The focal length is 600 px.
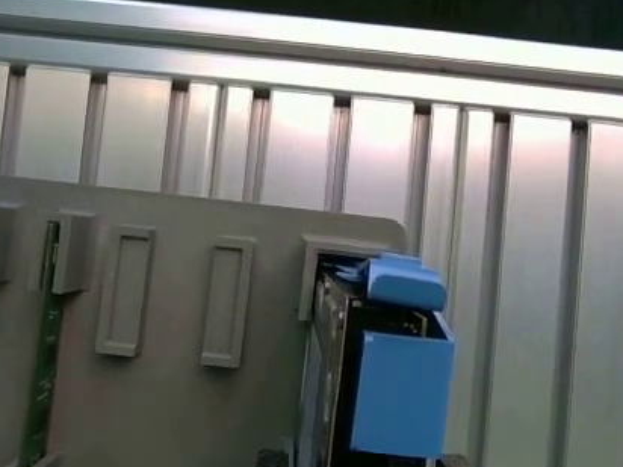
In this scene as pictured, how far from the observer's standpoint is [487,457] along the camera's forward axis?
28.9cm

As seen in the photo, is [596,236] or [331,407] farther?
[596,236]

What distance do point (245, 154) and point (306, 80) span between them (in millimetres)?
47

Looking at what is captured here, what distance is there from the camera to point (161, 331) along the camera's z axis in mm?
277

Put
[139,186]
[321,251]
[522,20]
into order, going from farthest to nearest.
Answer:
1. [522,20]
2. [139,186]
3. [321,251]

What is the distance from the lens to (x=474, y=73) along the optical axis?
11.64 inches

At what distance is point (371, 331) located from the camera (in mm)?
132

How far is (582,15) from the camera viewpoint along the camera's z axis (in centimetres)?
112.5

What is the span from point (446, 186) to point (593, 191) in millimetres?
74

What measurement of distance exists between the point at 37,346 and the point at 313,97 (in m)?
0.17

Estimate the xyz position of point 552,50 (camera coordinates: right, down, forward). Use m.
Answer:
(0.121, -0.091, 0.292)

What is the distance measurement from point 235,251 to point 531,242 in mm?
144

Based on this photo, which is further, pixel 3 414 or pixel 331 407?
pixel 3 414

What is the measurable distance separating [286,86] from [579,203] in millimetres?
157

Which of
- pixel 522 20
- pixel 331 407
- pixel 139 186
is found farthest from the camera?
pixel 522 20

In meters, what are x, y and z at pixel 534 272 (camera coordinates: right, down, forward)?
(0.110, 0.019, 0.292)

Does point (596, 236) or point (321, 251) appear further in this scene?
point (596, 236)

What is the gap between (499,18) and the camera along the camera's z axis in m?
1.12

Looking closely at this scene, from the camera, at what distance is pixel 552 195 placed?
0.958ft

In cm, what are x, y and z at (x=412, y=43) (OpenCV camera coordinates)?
(4.9, -9.4, 29.0)

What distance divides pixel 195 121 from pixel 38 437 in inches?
6.28

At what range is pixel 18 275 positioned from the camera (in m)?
0.28

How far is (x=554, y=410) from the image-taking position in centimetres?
29.2
